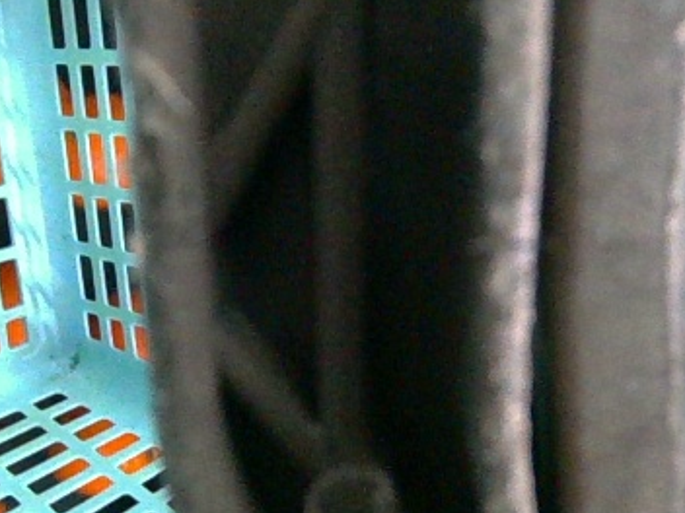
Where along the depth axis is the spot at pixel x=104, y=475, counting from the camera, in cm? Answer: I'd estimate 29.3cm.
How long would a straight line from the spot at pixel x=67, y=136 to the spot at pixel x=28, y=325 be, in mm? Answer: Straight line: 85mm.
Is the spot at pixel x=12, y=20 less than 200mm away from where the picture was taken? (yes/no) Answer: no
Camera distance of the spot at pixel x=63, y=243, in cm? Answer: 33.5cm.
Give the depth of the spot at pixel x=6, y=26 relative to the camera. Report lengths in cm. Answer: That's 30.2cm.
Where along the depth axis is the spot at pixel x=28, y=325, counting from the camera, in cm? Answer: The depth is 33.9cm.
